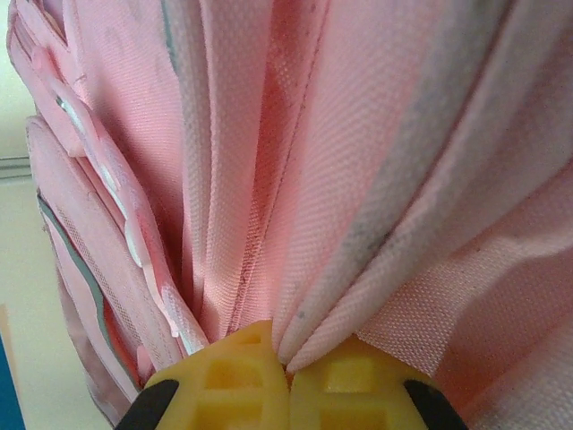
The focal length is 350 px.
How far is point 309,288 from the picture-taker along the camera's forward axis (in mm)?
72

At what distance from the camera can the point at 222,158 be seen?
0.079 m

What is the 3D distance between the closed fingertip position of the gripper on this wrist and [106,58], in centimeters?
12.8

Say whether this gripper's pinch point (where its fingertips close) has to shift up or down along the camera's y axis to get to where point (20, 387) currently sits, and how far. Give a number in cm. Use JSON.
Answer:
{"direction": "down", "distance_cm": 25.7}

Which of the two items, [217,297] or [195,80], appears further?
[217,297]

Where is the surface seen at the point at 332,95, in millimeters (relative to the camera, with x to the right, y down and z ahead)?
(9, -22, 64)

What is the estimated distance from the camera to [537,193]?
6.4cm

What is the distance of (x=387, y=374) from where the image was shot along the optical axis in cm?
6.5

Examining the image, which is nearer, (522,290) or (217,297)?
(522,290)

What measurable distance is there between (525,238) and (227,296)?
2.94 inches

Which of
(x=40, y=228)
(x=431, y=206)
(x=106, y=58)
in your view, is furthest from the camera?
(x=40, y=228)

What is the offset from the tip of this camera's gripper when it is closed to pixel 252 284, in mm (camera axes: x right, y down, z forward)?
(-11, -14, 7)

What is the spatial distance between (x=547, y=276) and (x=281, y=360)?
0.178 ft

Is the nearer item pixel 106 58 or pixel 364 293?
pixel 364 293

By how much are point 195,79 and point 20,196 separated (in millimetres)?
759

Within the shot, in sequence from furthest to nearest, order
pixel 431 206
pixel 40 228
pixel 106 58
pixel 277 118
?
1. pixel 40 228
2. pixel 106 58
3. pixel 277 118
4. pixel 431 206

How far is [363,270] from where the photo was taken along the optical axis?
2.55 inches

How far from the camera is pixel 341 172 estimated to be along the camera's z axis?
6.4cm

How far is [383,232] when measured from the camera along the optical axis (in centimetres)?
6.1

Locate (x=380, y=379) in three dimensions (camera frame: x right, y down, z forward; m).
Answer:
(0.017, 0.030, 0.064)

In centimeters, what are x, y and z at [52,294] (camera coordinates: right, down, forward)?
(-43.2, 14.7, 64.7)

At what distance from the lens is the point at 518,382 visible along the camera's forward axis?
0.073 meters

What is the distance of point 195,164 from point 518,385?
85mm

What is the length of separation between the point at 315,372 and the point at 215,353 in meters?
0.021

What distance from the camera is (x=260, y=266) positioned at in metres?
0.098

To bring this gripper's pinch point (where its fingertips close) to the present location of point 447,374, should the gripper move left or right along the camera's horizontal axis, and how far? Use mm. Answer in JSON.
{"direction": "right", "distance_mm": 37}

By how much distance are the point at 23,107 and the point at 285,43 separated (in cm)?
57.7
